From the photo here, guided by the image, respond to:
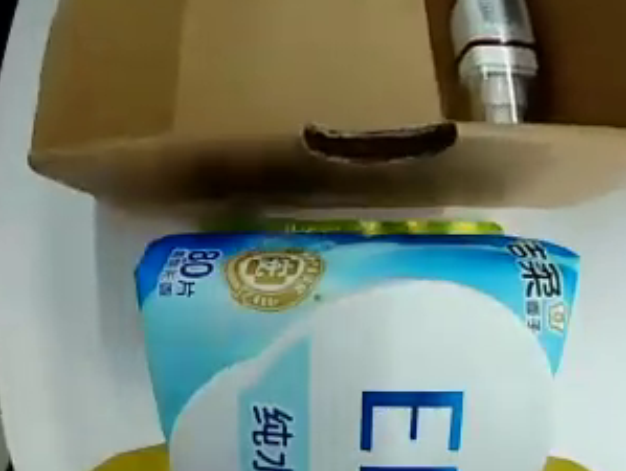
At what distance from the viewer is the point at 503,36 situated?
0.139 meters

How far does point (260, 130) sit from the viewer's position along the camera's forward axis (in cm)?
7.8

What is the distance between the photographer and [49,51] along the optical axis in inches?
3.27

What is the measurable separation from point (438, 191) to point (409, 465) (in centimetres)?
8.5

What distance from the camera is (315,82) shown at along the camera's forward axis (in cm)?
17.1

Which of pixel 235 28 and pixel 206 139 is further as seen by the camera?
pixel 235 28

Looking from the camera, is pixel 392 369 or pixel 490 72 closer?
pixel 392 369

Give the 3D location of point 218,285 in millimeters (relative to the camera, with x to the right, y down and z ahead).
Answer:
(-16, 8, 74)

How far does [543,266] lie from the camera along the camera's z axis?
72mm

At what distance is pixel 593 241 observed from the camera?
16.4 cm

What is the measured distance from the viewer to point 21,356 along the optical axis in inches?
6.80

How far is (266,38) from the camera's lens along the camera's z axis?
0.174 meters

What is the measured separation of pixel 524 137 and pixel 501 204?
0.272ft

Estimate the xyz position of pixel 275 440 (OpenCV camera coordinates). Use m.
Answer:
(-0.007, 0.034, 0.069)

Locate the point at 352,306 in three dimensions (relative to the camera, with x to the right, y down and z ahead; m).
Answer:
(0.006, 0.011, 0.068)

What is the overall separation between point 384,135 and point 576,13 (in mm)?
94

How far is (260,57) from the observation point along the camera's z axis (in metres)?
0.173

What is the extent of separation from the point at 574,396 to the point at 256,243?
0.162m

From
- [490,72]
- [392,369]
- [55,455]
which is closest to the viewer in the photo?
[392,369]

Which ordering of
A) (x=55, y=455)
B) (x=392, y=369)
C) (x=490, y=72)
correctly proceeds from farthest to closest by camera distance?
(x=55, y=455) > (x=490, y=72) > (x=392, y=369)

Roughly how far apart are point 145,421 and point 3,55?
8.26 inches

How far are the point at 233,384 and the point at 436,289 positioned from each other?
0.037 metres

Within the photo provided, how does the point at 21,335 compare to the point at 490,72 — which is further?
the point at 21,335
